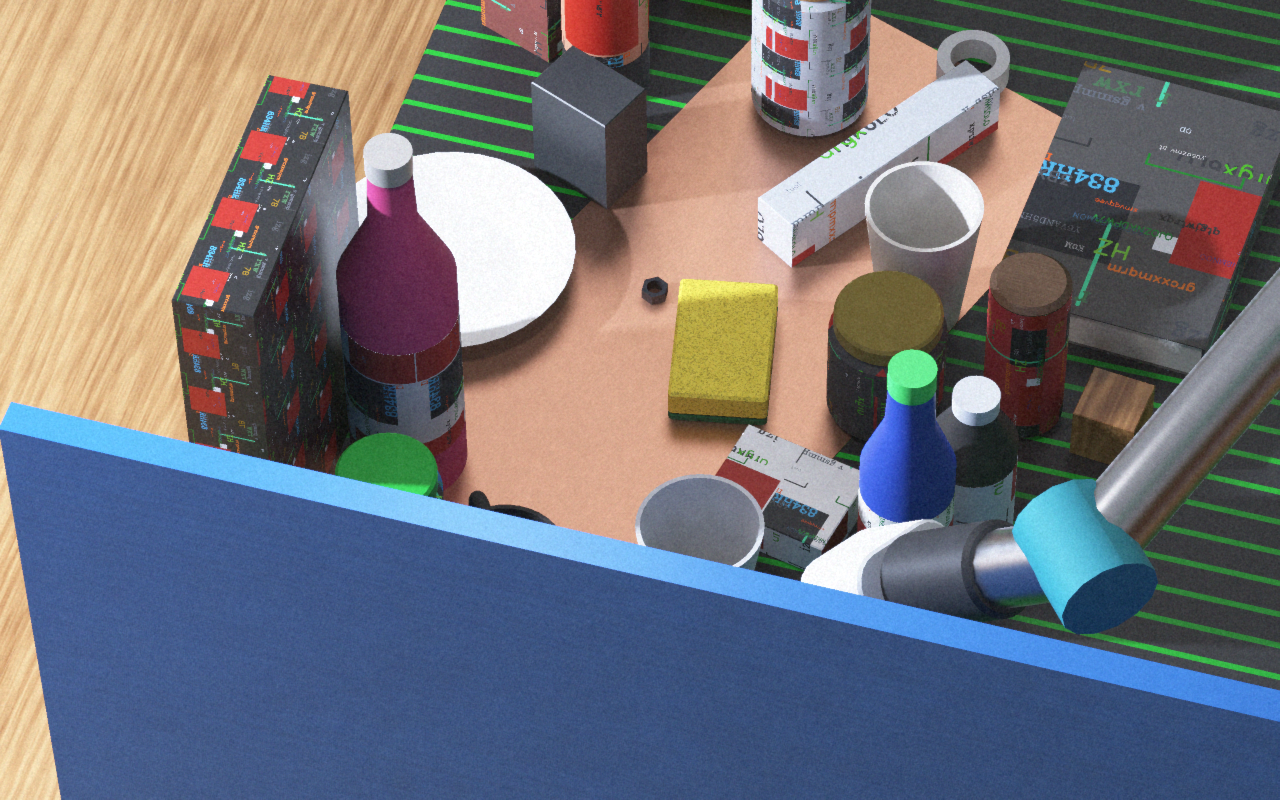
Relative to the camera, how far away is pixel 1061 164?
360.6cm

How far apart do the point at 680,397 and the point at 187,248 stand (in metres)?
1.084

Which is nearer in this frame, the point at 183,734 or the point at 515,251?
the point at 183,734

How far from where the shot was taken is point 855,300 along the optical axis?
345.0 centimetres

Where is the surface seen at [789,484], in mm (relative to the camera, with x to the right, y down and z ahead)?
(96, 54, 3440)

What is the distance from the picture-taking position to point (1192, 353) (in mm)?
3516

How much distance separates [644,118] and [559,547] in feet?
2.382

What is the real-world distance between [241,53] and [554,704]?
1.685 metres

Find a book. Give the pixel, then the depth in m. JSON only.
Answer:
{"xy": [1151, 211], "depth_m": 3.579}

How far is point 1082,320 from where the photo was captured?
353.0 centimetres

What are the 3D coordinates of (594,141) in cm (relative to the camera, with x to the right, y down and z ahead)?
(-3.0, -17.3, 357.9)

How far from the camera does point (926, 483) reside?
10.800 ft

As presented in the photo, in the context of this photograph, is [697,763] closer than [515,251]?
Yes

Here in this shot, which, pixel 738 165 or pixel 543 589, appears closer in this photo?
pixel 543 589

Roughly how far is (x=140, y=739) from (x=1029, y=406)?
649 millimetres

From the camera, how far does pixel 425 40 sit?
15.202 ft

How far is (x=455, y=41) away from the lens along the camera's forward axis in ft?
12.220

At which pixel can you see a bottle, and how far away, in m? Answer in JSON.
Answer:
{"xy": [401, 317], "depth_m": 3.327}

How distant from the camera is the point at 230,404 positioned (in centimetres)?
328.1
